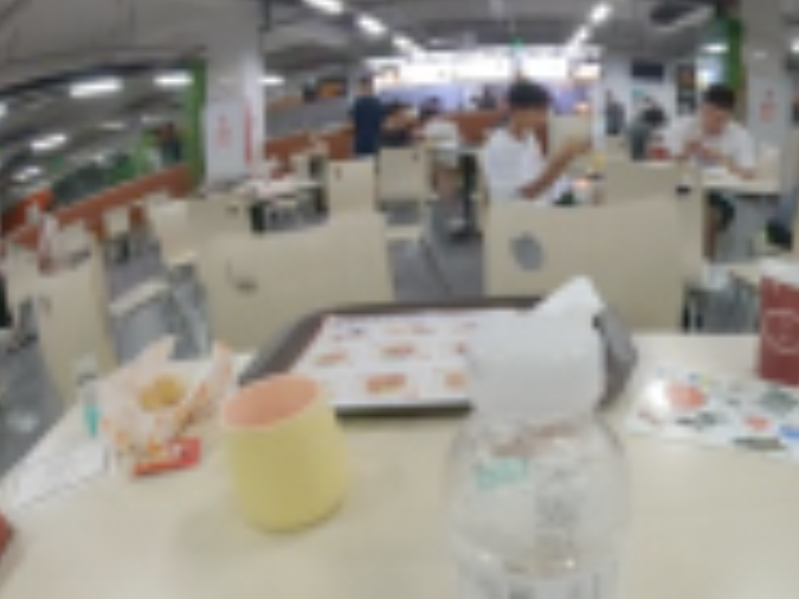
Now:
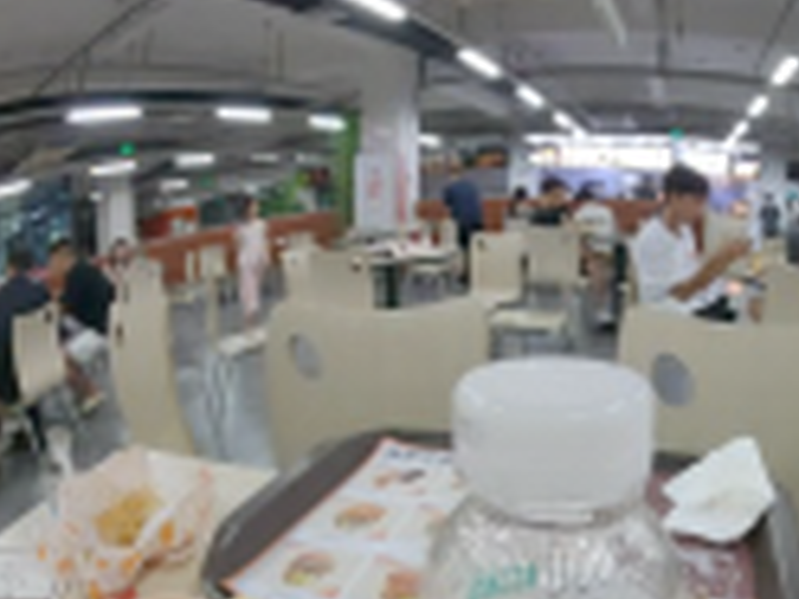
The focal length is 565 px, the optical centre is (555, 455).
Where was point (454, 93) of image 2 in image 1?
[295, 32]
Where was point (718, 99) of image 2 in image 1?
[558, 9]
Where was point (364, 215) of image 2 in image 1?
[215, 164]
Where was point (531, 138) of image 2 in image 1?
[370, 63]
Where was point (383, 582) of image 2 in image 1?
[364, 383]
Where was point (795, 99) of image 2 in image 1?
[639, 5]
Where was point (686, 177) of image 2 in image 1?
[530, 91]
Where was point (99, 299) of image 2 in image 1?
out of view
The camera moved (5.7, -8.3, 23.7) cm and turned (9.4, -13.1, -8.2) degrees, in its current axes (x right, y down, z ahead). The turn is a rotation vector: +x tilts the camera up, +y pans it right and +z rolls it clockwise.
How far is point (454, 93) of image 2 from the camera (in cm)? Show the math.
In image 1: (295, 32)
Lens distortion: too large to triangulate
Estimated depth ≈ 659.5 cm
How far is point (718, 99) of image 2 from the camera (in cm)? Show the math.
In image 1: (558, 9)
Lens distortion: too large to triangulate
Estimated depth ≈ 633.9 cm
